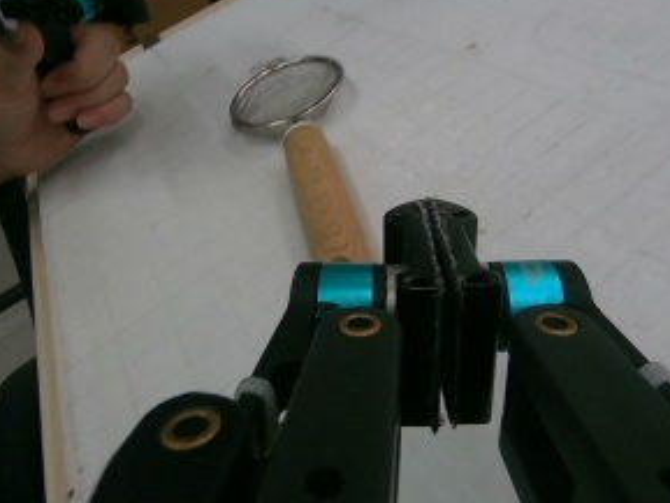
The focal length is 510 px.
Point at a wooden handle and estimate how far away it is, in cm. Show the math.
Position in the image: (328, 209)
Endpoints: (297, 203), (345, 189)
Size in the image = sqrt((345 - 297)^2 + (203 - 189)^2) = 50 px
Physical size: about 2.1 cm
Depth = focal length * physical size / size in the image = 510 * 2.1 / 50 = 21.4 cm
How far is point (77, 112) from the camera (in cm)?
30.3
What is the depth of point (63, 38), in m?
0.278
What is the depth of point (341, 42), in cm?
34.7
